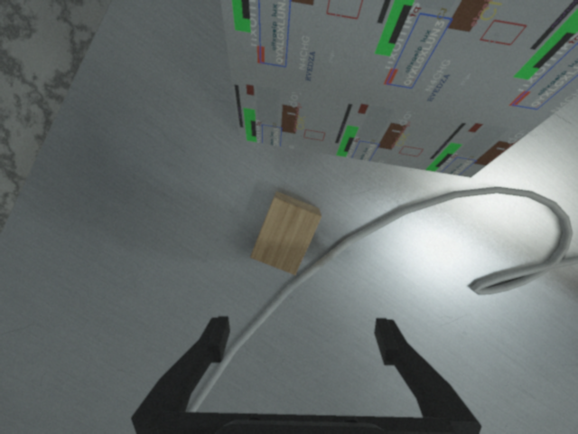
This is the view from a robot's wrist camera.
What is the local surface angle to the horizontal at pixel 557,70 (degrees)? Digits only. 53
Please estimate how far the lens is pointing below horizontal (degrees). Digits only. 76
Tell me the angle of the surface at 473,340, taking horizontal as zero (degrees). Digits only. 0
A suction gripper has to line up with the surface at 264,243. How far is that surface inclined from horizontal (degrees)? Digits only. 0
